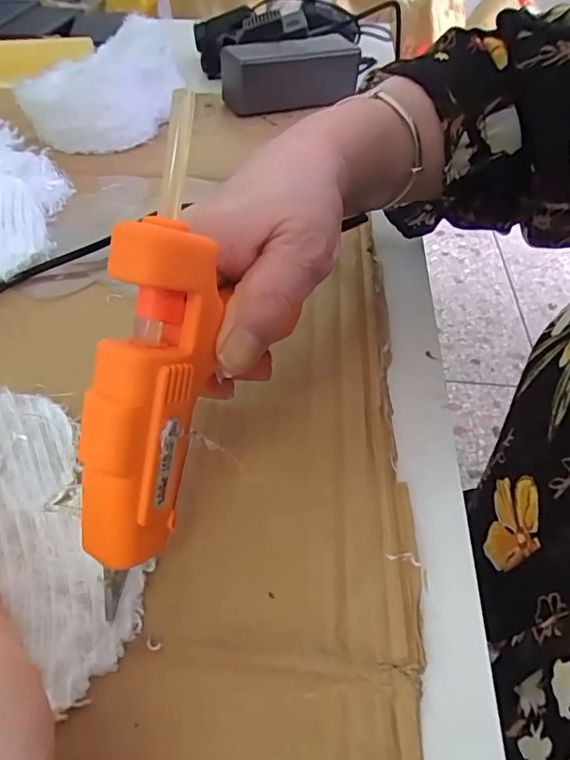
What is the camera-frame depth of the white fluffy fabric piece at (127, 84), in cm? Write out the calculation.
Opposite edges: (29, 121), (192, 22)
True size parallel to the image plane ≈ 17.2 cm
Apparent size = √((192 - 29)² + (121 - 22)²) = 191 px
Focal length ≈ 530 px
Depth = focal length · true size / apparent size = 530 · 17.2 / 191 = 47.7 cm
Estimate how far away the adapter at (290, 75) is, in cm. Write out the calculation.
Opposite edges: (221, 83), (358, 67)
True size parallel to the image plane ≈ 13.6 cm
Apparent size = √((358 - 221)² + (83 - 67)²) = 138 px
Depth = focal length · true size / apparent size = 530 · 13.6 / 138 = 52.2 cm
